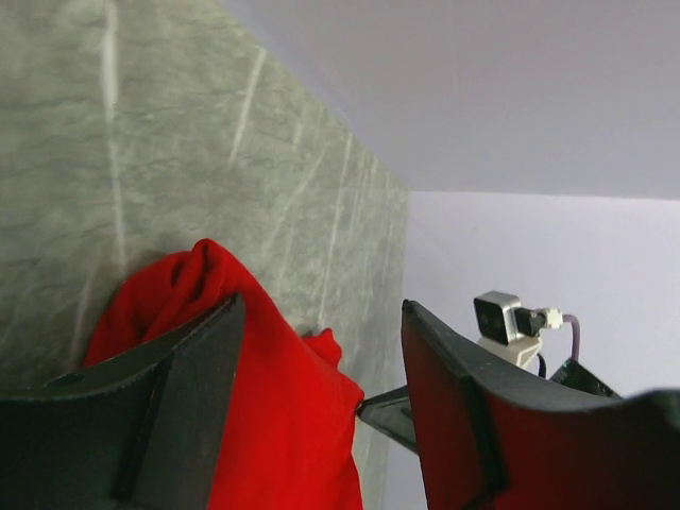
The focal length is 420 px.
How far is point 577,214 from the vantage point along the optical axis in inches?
23.88

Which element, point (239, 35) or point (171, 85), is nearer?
point (171, 85)

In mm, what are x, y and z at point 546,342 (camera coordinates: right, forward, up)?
(311, 618, -127)

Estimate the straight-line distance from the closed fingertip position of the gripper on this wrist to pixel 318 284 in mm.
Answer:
151

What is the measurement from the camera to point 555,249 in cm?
61.6

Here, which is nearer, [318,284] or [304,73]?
[304,73]

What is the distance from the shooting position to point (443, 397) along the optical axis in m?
0.091

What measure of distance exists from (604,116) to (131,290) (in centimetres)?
31.9

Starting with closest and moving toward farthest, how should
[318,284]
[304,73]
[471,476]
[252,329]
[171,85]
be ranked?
[471,476] < [171,85] < [252,329] < [304,73] < [318,284]

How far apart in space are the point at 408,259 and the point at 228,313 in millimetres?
570

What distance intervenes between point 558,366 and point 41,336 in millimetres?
661

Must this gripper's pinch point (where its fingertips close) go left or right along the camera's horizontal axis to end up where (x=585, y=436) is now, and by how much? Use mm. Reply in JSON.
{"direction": "right", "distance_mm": 32}

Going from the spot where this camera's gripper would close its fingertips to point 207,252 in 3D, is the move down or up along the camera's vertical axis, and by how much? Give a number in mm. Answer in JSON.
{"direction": "up", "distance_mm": 20}

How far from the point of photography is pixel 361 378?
44.8 centimetres

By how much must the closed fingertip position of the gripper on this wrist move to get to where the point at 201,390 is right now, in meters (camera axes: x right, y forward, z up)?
(-0.029, -0.044, -0.016)

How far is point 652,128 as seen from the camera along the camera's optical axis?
0.308 metres

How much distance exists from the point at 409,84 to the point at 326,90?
52mm

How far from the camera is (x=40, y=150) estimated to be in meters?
0.104

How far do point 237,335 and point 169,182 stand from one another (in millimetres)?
60

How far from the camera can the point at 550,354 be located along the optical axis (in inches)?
24.24

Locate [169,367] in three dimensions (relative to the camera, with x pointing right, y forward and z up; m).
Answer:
(-0.035, 0.086, -0.023)

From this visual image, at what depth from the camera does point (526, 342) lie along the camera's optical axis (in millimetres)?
361

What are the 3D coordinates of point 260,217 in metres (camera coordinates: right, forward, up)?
(-0.040, 0.214, 0.021)

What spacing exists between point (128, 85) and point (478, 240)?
23.41 inches

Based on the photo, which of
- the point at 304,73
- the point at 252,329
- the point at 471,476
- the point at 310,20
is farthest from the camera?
the point at 304,73

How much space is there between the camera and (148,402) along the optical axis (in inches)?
3.04

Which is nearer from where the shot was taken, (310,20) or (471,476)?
(471,476)
